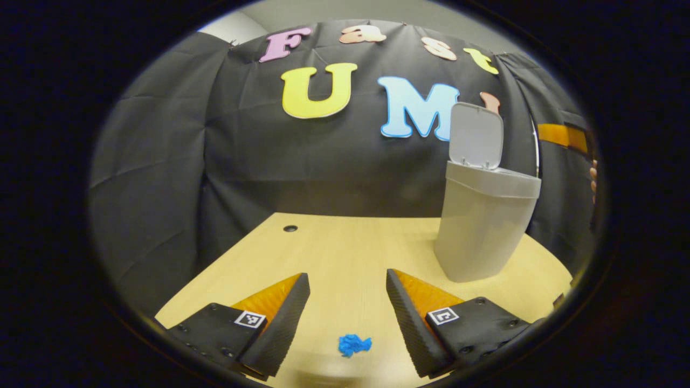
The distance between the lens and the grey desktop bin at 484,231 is eleven inches.
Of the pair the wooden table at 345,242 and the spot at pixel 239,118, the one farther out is the spot at pixel 239,118.
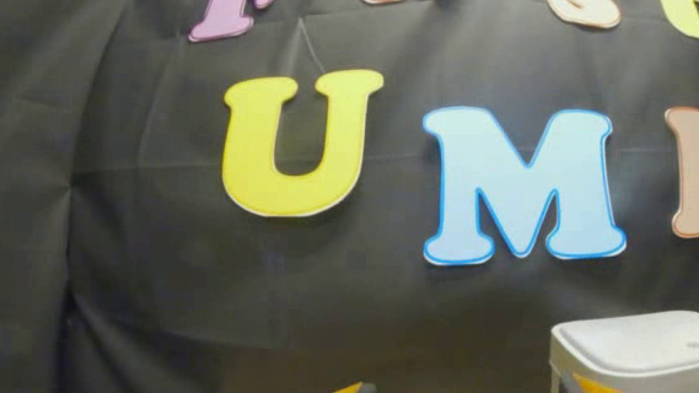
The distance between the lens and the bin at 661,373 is nine inches.
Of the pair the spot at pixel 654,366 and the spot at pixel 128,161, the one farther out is the spot at pixel 128,161.
